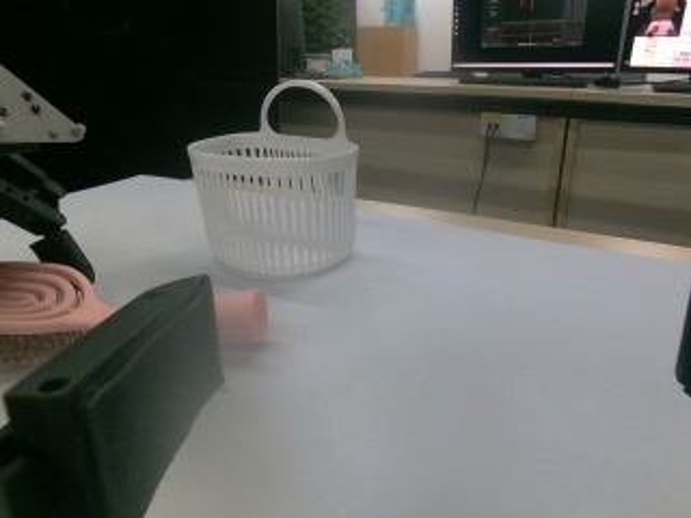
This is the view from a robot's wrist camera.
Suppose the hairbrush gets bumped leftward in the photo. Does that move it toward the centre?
no
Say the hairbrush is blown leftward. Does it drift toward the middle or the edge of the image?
the edge
